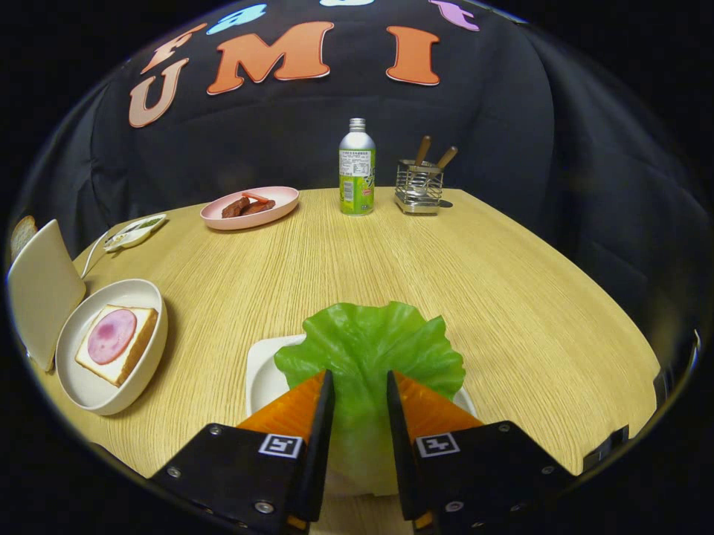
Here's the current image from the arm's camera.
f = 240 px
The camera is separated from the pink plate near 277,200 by 509 mm.
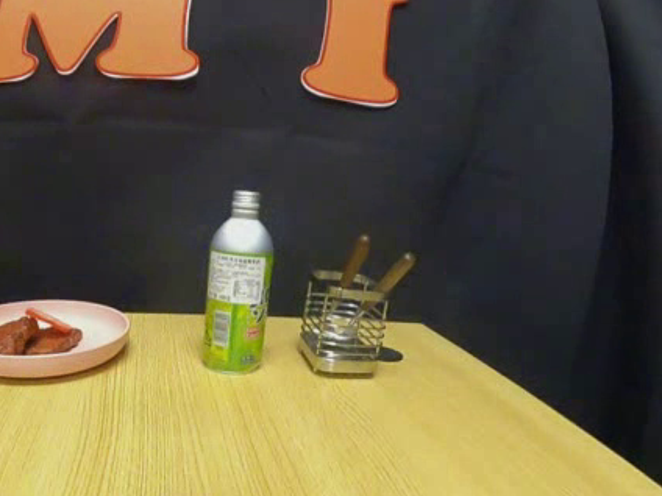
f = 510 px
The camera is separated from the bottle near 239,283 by 473 mm.
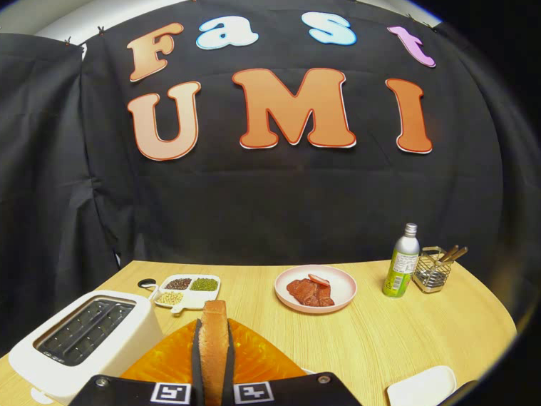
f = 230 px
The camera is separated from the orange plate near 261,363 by 83 mm.
